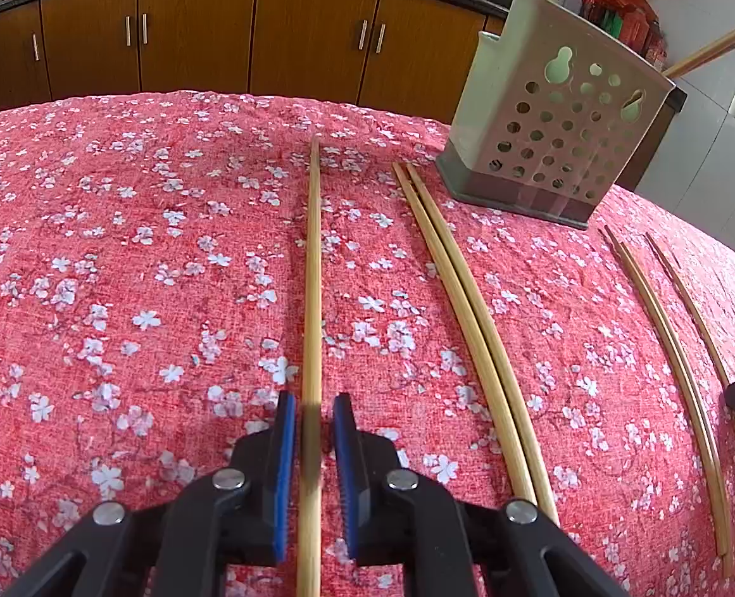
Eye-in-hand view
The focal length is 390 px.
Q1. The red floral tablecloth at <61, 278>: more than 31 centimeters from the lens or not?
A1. No.

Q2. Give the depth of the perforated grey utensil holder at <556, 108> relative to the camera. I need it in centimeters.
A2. 19.3 centimeters.

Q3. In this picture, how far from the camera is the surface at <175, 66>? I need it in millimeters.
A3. 987 millimeters.

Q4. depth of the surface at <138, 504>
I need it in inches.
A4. 3.5 inches.

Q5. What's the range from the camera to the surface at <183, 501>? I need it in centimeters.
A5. 6.3 centimeters.

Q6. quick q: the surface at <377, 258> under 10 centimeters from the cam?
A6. No.

